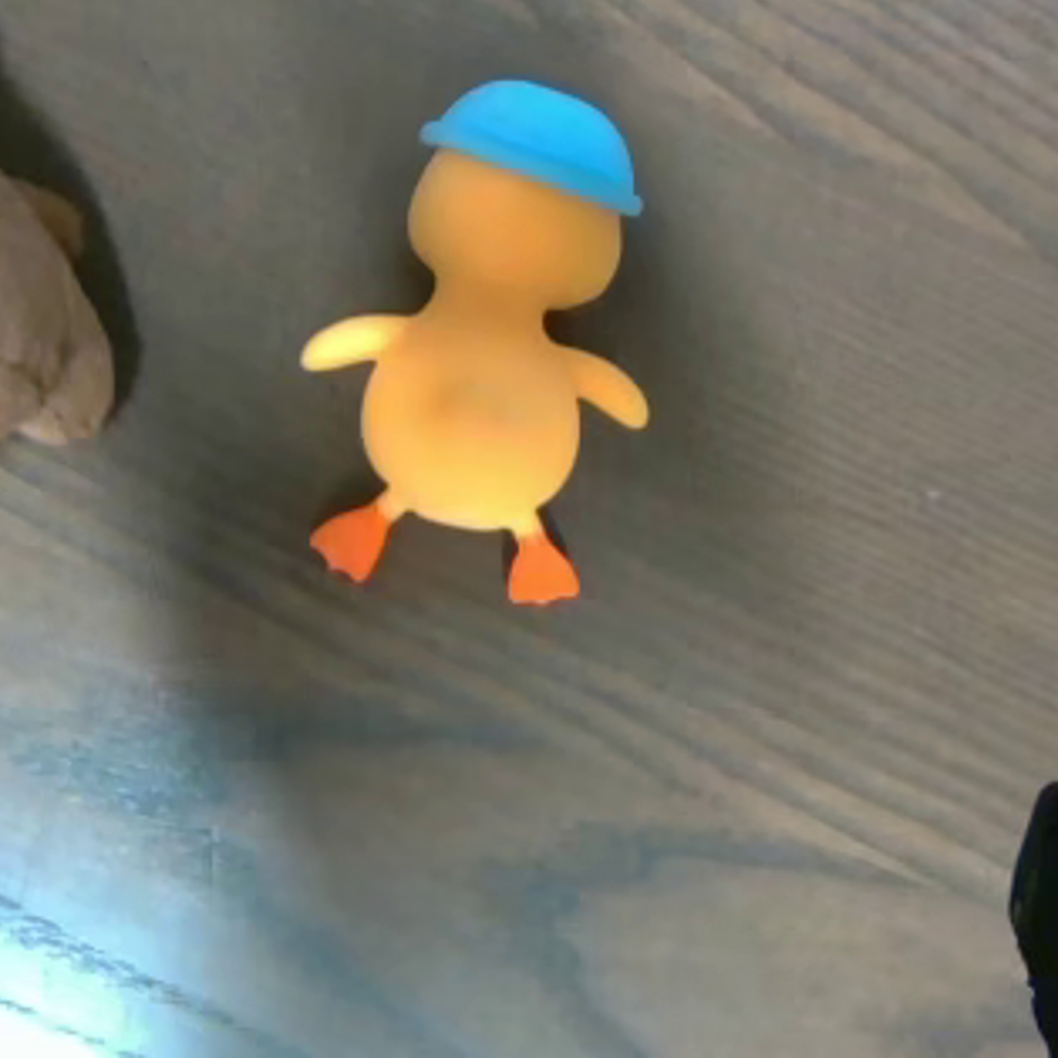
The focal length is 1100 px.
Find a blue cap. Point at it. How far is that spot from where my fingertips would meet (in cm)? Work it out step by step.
Where the fingertips would meet: at (468, 841), depth ≈ 9.5 cm
Blue cap: at (513, 126), depth ≈ 24.1 cm
Forward = object depth - fingertip depth = 24.1 - 9.5 = 14.6 cm
Right of the fingertips ≈ 0.9 cm
Down from the fingertips ≈ -10.6 cm
Total distance = √(forward² + right² + down²) = √(14.6² + 0.9² + (-10.6)²) = 18.1 cm
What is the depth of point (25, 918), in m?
0.23
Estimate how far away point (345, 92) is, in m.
0.29
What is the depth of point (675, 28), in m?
0.31
